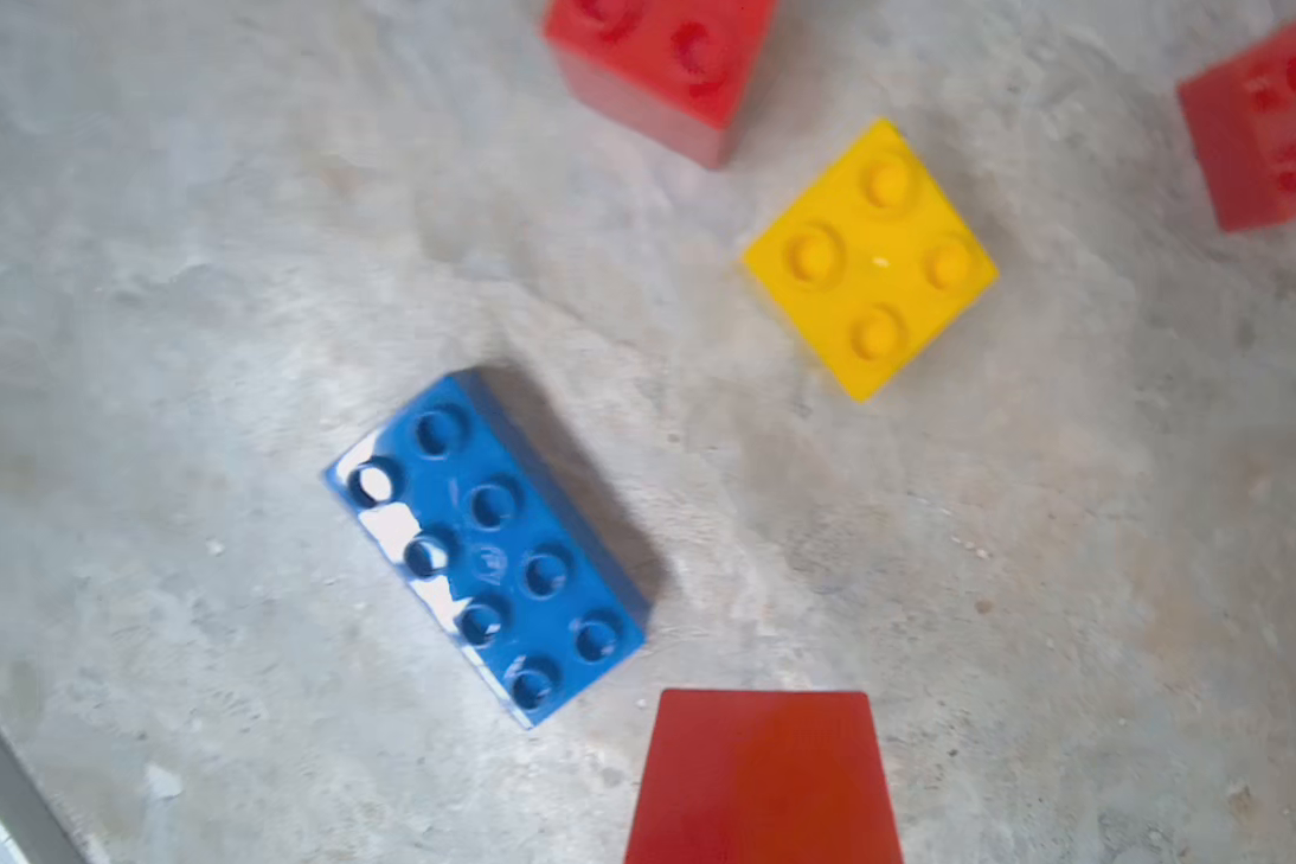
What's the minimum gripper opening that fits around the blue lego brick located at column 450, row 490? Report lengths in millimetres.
The blue lego brick located at column 450, row 490: about 34 mm.
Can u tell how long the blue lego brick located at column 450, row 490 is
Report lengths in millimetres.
It comes to about 63 mm.
